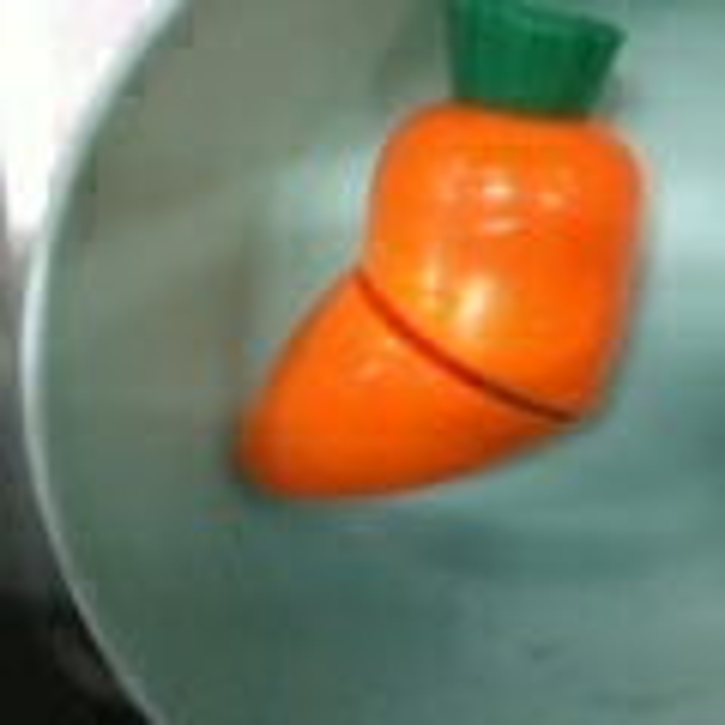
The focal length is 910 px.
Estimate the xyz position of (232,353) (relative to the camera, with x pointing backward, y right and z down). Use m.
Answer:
(-0.137, -0.024, -0.006)

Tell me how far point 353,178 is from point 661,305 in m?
0.050

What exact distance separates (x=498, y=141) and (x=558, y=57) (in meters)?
0.011

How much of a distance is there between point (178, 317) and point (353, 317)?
0.025 metres

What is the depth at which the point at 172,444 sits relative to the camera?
0.128 metres

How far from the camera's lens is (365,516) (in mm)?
151

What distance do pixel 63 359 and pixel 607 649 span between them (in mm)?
93

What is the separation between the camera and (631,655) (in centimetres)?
14.4

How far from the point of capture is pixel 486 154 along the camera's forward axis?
107 mm

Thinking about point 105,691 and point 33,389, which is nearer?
point 33,389

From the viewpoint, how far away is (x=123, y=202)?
108 mm

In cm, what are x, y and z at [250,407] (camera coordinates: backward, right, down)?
(-13.5, -2.1, 0.2)

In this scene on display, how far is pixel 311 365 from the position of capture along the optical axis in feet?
0.401

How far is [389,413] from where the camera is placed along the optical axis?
0.118m

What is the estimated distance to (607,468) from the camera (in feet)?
0.488

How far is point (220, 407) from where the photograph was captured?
0.448 feet

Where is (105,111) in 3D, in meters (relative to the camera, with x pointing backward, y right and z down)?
(-0.096, -0.030, -0.029)

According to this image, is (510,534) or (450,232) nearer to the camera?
(450,232)

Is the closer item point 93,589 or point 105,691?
point 93,589

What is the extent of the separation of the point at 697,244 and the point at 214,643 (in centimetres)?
8.9

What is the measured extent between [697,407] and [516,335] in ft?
0.152
